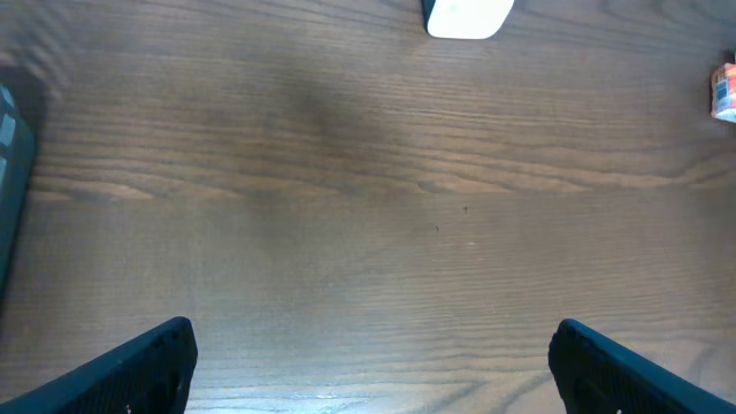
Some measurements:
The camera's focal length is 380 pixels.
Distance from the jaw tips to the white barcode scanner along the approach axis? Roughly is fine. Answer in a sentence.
Only counting the approach direction, the white barcode scanner is forward of the fingertip plane by 38 cm.
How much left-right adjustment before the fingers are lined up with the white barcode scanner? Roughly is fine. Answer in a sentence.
The side offset from the fingertips to the white barcode scanner works out to 10 cm right.
